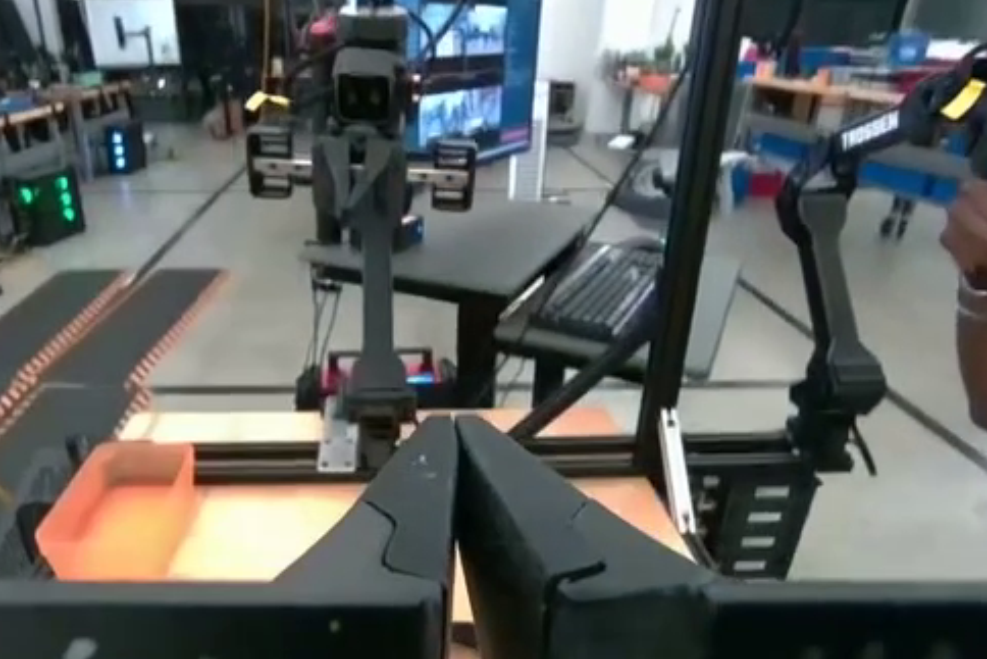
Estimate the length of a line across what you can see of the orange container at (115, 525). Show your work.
True size ≈ 15.2 cm
Edges: (52, 511), (192, 511)
Size in pixels = 192 − 52 = 140 px
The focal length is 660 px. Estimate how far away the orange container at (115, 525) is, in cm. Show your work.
Depth = focal length × true size ÷ size in pixels = 660 × 15.2 ÷ 140 = 71.7 cm
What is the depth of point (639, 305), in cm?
118.9
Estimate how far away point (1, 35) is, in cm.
490.7
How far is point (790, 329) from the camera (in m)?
3.43
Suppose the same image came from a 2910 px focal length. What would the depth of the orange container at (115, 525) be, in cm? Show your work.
Depth = focal length × true size ÷ size in pixels = 2910 × 15.2 ÷ 140 = 315.9 cm
